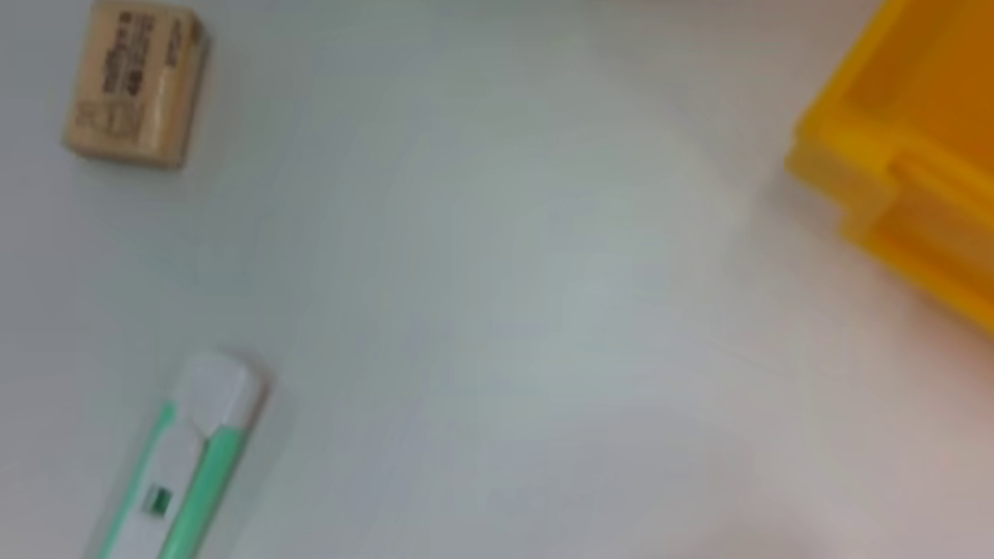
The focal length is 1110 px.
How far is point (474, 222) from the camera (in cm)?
22.5
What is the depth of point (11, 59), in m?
0.241
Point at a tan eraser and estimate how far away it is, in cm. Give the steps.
Pixel: (144, 47)
Edges: (121, 160), (151, 2)
Span in the image = √((151 - 121)² + (160 - 2)²) = 161 px
Real span ≈ 3.3 cm
Distance = focal length × real span / span in the image = 1110 × 3.3 / 161 = 22.8 cm
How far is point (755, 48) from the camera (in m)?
0.228
